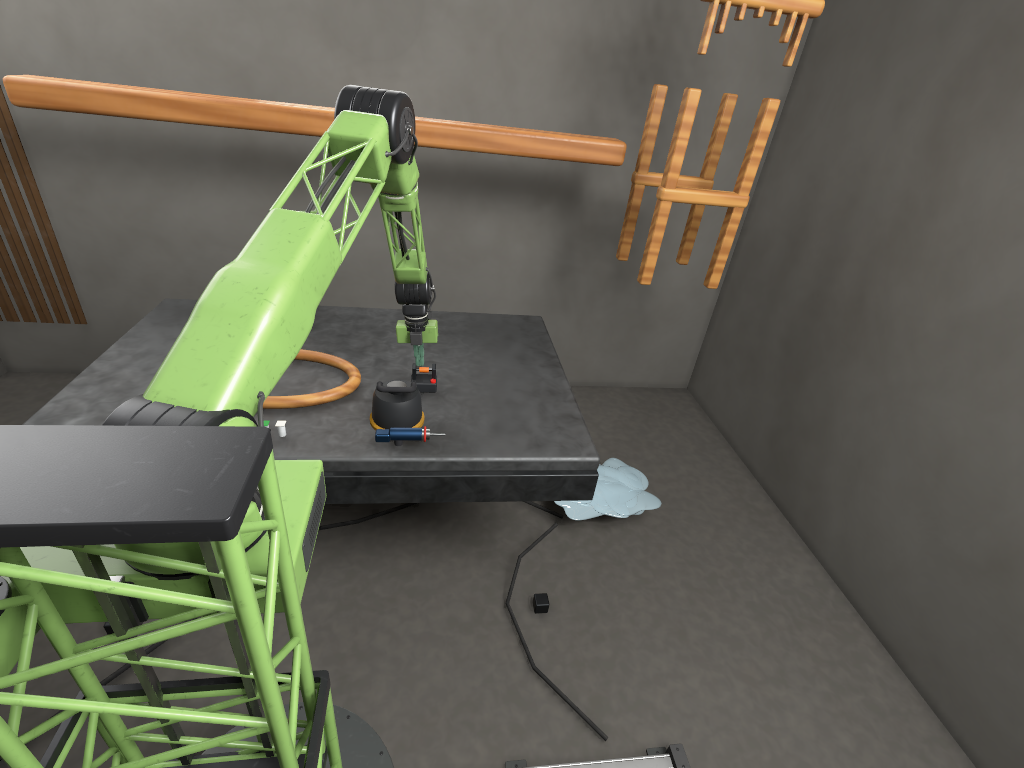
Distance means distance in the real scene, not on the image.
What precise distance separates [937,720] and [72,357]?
401.9 cm

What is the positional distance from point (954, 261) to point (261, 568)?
2093 mm

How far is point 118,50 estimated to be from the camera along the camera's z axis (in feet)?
6.630

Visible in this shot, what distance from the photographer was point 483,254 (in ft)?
8.695

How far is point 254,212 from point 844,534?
2.939 meters

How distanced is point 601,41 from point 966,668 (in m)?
2.655

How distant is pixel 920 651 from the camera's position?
1709 mm

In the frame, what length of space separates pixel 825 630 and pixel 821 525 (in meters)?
0.441

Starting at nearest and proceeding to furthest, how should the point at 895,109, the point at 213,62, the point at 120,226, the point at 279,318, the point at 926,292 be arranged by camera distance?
the point at 279,318
the point at 926,292
the point at 895,109
the point at 213,62
the point at 120,226

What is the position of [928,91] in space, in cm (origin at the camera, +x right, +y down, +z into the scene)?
(141.9, -99.6, 172.8)

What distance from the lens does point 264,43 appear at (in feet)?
6.781

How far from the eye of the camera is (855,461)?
78.19 inches

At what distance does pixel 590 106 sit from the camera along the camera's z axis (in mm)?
2341

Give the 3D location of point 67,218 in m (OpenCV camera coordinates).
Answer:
(-2.030, -0.756, 2.317)

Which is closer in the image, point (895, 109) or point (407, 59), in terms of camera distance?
point (895, 109)

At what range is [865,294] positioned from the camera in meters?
1.959

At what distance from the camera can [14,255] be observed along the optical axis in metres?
2.368

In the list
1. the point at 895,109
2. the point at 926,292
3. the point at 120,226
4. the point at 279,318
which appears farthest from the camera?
the point at 120,226

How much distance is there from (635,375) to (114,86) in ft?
8.990

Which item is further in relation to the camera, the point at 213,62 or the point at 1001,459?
the point at 213,62

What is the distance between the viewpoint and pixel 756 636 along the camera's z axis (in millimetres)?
1825

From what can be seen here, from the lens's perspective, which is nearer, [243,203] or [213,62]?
[213,62]

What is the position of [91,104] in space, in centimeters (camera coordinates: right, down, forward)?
(-138.3, -92.0, 166.9)
